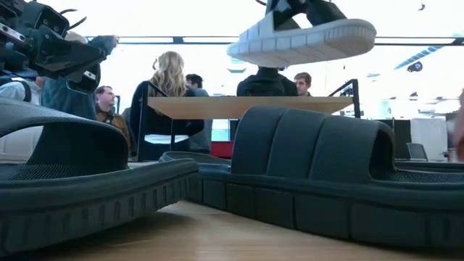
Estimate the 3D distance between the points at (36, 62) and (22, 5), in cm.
15.7
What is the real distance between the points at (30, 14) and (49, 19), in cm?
2.3
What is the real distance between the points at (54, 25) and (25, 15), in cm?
3.6
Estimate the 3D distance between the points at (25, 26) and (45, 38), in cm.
4.9
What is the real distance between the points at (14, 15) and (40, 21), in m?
0.054
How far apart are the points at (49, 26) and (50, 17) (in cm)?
1.3
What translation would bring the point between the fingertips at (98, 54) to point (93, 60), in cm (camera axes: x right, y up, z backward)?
-1.0, -0.8, -0.3
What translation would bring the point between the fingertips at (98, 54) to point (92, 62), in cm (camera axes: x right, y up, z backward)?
-1.3, -1.0, -0.5
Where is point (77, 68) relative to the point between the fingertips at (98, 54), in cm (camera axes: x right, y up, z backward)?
-3.7, -1.8, -0.8
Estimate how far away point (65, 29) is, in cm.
39.8
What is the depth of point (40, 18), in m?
0.358
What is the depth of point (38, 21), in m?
0.357
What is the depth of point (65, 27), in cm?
39.8
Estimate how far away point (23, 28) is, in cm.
34.6
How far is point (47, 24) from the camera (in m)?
0.370
